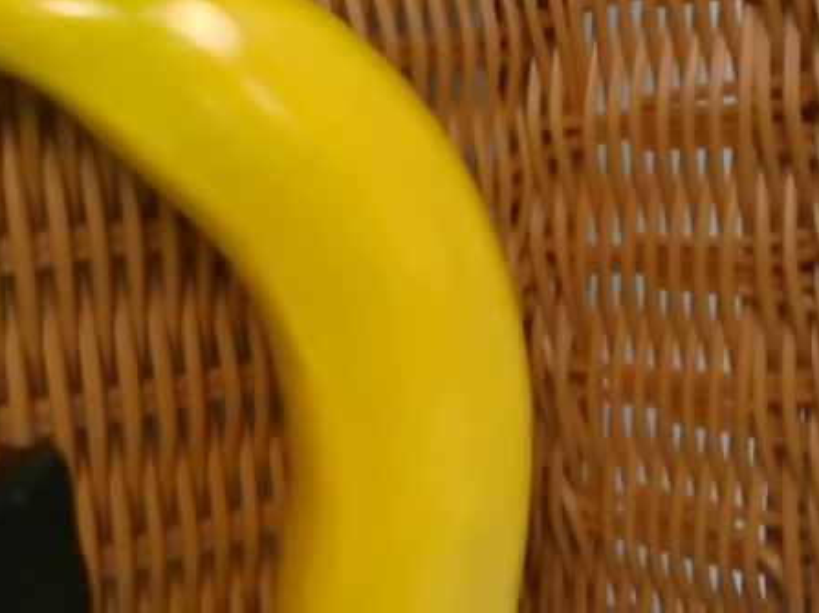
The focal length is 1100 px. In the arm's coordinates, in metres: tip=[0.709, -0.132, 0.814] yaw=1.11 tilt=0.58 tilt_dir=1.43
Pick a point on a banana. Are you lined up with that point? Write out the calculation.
Banana: pixel (361, 286)
Going straight down, the gripper lands at: (386, 363)
Offset right in the image ≈ -0.003 m
Offset up in the image ≈ 0.011 m
Image right, in the arm's axes = (cos(yaw), sin(yaw)) = (cos(1.11), sin(1.11)) = (0.445, 0.896)
Image up, in the arm's axes = (-sin(yaw), cos(yaw)) = (-0.896, 0.445)
Move = offset right × image right + offset up × image up = -0.003 × (0.445, 0.896) + 0.011 × (-0.896, 0.445) = (-0.011, 0.002) m
Goal = tip + move = (0.709, -0.132) + (-0.011, 0.002) = (0.698, -0.130) m
Length of the move = √((-0.011)² + 0.002²) = 0.011 m
Lined up (within 0.02 m)? 0.011 < 0.02, so yes
